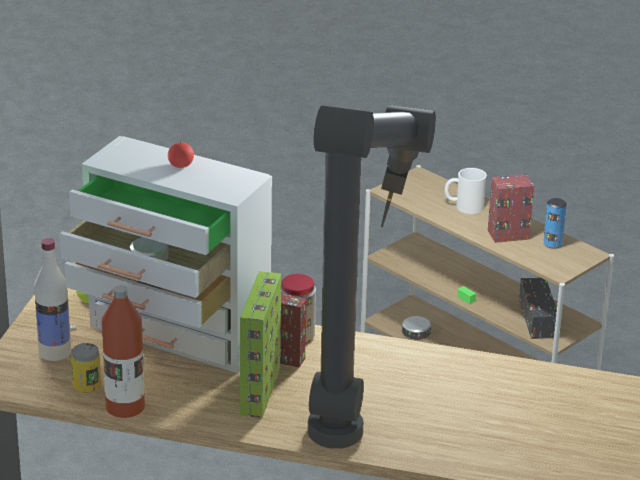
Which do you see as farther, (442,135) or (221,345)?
(442,135)

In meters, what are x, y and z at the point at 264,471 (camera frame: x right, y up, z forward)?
(-0.159, -0.663, 5.213)

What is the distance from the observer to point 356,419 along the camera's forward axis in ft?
12.984

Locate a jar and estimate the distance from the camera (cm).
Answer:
[86,367], 408.6 cm

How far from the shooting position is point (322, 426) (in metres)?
3.977

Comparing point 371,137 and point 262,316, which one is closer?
point 371,137

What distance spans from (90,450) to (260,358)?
1453mm

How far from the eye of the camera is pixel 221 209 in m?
4.101

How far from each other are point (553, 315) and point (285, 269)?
55.99 inches

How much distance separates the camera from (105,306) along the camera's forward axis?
4291 millimetres

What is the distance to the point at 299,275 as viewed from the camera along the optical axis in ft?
14.091

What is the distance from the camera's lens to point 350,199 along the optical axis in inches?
144.75

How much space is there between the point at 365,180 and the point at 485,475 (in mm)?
2936

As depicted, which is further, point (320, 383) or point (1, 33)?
point (1, 33)

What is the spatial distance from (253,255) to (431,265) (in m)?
1.300

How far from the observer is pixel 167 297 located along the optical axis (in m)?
4.026

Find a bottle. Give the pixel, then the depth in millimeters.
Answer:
(123, 356), 3965 millimeters

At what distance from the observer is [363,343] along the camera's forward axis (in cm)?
432.7

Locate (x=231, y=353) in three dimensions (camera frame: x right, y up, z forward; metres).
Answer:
(-0.204, -0.261, 4.188)
